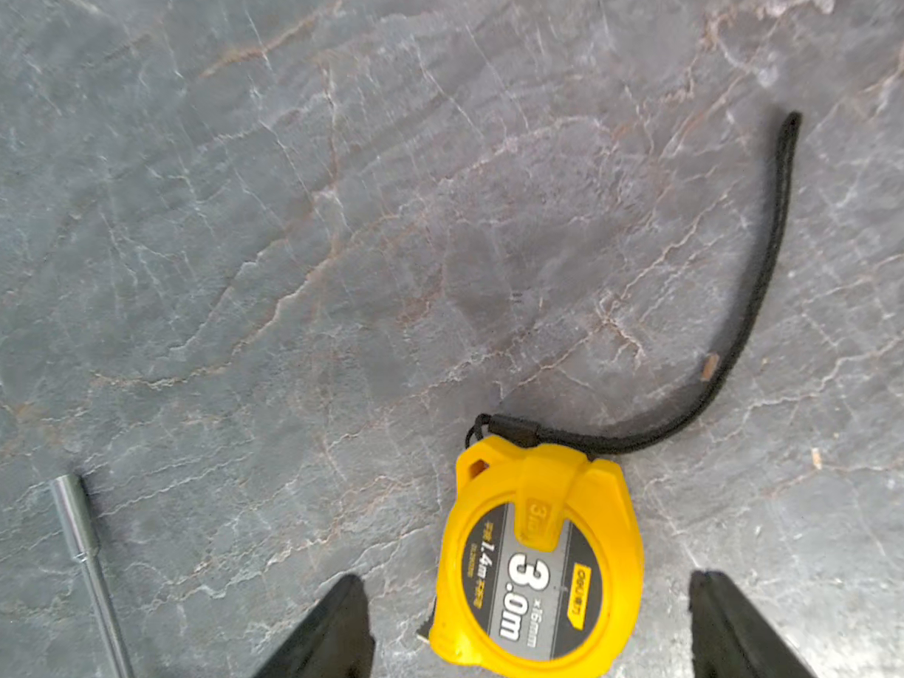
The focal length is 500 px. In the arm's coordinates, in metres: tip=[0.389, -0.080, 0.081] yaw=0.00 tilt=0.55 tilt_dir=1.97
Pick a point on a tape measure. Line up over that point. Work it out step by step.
Tape measure: pixel (542, 544)
Going straight down, the gripper lands at: (556, 532)
Error right in the image ≈ -0.004 m
Error up in the image ≈ -0.004 m
Image right, in the arm's axes = (cos(yaw), sin(yaw)) = (cos(0.00), sin(0.00)) = (1.000, 0.000)
Image up, in the arm's axes = (-sin(yaw), cos(yaw)) = (0.000, 1.000)
Move = error right * image right + error up * image up = -0.004 * (1.000, 0.000) + (-0.004) * (0.000, 1.000) = (-0.004, -0.004) m
Goal = tip + move = (0.389, -0.080) + (-0.004, -0.004) = (0.385, -0.084) m
Length of the move = sqrt((-0.004)^2 + (-0.004)^2) = 0.006 m
Already lined up (within 0.02 m)? 0.006 < 0.02, so yes
